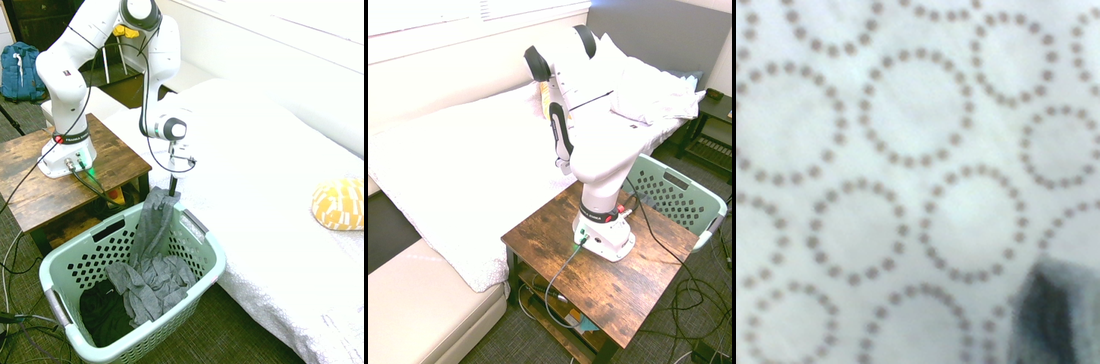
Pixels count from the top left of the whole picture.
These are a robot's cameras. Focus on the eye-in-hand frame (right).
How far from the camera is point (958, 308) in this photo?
0.347 metres

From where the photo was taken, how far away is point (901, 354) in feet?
1.131

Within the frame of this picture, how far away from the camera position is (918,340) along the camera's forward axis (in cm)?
34.6

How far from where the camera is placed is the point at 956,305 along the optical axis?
347 millimetres

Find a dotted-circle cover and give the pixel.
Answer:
(769, 106)
